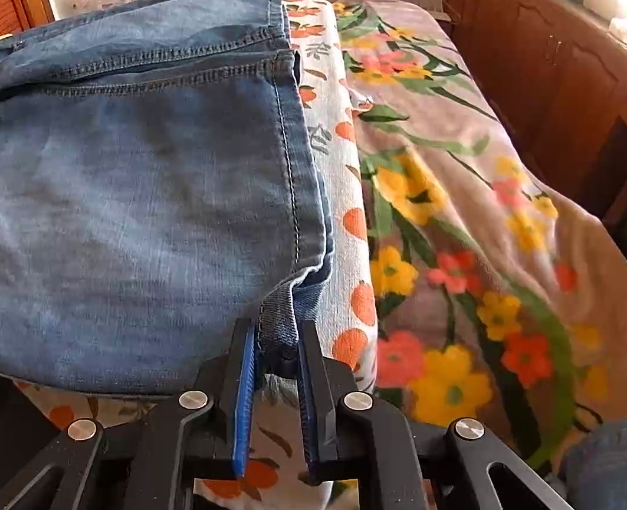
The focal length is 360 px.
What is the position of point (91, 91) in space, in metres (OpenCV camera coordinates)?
(-0.178, -0.133, 0.237)

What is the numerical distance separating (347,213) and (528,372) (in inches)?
14.05

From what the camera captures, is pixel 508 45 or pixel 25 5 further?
pixel 508 45

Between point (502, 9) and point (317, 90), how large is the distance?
152.9 cm

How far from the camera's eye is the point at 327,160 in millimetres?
188

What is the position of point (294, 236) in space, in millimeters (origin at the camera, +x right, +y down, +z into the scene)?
(-8, -8, 154)

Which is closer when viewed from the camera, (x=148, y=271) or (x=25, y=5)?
(x=148, y=271)

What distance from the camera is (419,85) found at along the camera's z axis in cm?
73.8

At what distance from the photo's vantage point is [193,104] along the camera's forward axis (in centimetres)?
21.9

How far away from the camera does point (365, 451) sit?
66 millimetres

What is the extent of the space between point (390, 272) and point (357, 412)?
38.5cm

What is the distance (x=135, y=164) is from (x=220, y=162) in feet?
0.184

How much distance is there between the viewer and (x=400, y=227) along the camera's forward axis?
48.7cm

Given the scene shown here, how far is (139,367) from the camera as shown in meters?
0.121

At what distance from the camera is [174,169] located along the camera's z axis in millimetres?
189

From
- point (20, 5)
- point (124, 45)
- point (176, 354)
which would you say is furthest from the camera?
point (20, 5)

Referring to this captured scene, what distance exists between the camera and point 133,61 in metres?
0.244

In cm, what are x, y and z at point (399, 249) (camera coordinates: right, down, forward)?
(11.1, -0.6, 46.7)

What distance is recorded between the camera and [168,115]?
0.712ft

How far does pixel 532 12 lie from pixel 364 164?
114.2 cm

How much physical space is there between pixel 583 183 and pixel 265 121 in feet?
3.745

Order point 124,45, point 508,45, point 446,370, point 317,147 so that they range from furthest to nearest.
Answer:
point 508,45, point 446,370, point 124,45, point 317,147

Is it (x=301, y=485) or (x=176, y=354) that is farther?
(x=301, y=485)
